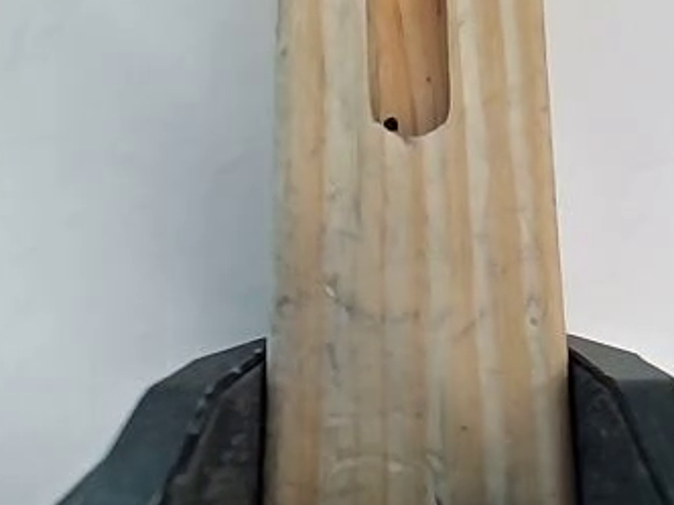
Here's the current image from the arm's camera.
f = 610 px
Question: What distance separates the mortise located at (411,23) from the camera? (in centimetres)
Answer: ~10.0 cm

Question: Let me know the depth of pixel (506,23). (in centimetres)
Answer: ~9.4 cm

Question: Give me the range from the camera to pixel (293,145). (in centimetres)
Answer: ~8.9 cm

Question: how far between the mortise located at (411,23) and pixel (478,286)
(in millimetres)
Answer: ~44 mm

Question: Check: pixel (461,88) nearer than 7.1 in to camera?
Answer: Yes

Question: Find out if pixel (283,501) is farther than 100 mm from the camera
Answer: No

